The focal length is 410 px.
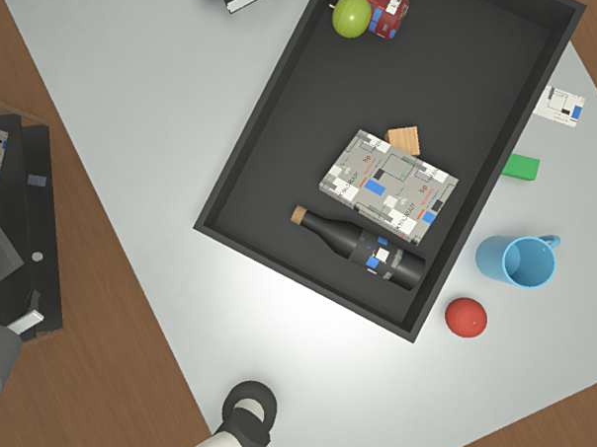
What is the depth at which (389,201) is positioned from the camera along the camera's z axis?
0.64 metres

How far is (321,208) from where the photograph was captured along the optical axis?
0.74 m

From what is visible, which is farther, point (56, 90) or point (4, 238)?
point (4, 238)

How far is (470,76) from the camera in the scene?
0.73 m

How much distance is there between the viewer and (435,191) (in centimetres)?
63.3

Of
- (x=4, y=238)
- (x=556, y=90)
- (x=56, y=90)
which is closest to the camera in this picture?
(x=556, y=90)

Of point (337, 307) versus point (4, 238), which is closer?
point (337, 307)

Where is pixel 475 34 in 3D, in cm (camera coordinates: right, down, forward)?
(31.4, -33.5, 72.6)

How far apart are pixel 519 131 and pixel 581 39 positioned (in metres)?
1.19

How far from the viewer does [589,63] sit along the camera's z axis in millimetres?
1477

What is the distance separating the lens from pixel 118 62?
0.77 metres

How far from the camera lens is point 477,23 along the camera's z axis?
72.6cm

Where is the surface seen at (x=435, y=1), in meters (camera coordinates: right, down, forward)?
(0.244, -0.396, 0.732)

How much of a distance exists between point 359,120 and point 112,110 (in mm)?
457

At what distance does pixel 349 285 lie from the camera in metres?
0.73

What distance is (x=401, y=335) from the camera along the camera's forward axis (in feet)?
2.15

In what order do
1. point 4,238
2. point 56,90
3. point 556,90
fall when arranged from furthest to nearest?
point 4,238 → point 56,90 → point 556,90

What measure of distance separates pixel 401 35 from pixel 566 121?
325 millimetres

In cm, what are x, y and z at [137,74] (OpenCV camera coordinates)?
(-29.8, -27.7, 76.6)

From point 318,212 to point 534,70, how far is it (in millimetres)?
441

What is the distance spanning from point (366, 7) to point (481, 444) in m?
1.51

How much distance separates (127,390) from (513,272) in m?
1.42
